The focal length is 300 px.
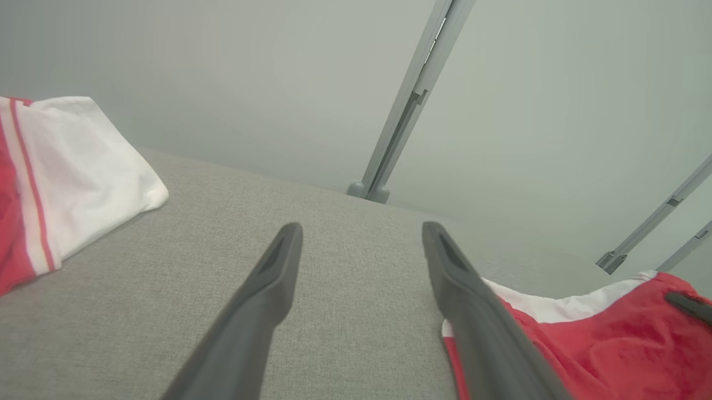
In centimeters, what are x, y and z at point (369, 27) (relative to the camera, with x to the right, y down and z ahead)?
(2.4, -33.2, 56.6)

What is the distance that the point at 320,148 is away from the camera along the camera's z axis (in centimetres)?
70.4

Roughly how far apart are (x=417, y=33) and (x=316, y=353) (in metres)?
0.588

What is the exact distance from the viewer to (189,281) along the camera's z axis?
0.779 ft

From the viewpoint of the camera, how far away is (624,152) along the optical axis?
0.810m

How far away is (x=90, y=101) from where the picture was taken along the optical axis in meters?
0.255

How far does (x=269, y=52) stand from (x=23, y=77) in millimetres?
454

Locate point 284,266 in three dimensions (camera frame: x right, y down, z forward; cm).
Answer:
(-2.2, 1.9, 9.2)

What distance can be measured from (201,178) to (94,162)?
0.368ft

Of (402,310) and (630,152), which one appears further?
(630,152)

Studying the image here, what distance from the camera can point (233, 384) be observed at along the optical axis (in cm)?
6.4

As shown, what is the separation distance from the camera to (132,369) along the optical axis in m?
0.180

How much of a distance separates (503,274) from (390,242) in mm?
170

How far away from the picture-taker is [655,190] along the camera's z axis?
903mm

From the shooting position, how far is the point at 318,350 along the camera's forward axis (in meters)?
0.228

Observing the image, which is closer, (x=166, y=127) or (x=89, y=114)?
(x=89, y=114)

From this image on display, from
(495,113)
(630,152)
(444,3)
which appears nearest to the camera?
(444,3)

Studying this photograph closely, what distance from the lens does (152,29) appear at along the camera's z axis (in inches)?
20.44

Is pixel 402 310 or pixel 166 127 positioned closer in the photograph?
pixel 402 310

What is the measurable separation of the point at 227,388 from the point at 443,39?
2.249 ft

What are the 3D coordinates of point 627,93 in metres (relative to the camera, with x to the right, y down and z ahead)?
(0.677, -0.266, 0.706)

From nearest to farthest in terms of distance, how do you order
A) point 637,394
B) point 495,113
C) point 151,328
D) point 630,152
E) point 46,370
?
1. point 46,370
2. point 151,328
3. point 637,394
4. point 495,113
5. point 630,152

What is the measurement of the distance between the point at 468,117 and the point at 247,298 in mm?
732
